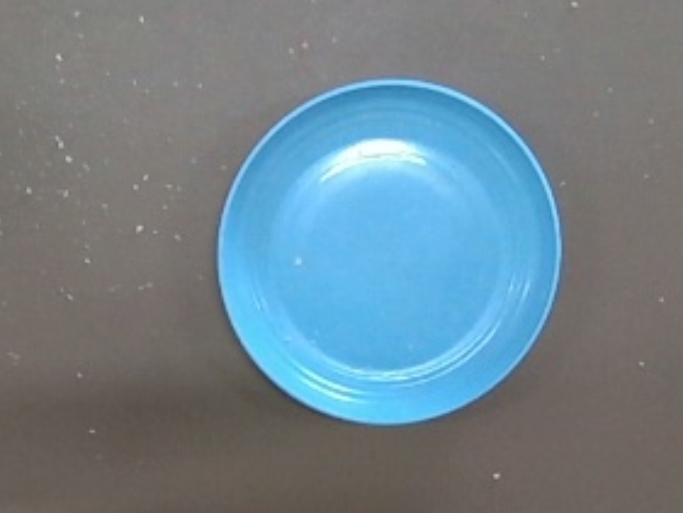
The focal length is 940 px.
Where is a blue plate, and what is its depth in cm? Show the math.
Position in the image: (390, 232)
Edges: (267, 374), (511, 130)
Size in the image = √((511 − 267)² + (374 − 130)²) = 345 px
Actual size ≈ 19.9 cm
Distance = focal length × actual size ÷ size in the image = 940 × 19.9 ÷ 345 = 54.2 cm
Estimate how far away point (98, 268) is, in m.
0.564
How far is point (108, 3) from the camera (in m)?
0.530
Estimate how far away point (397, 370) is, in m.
0.576
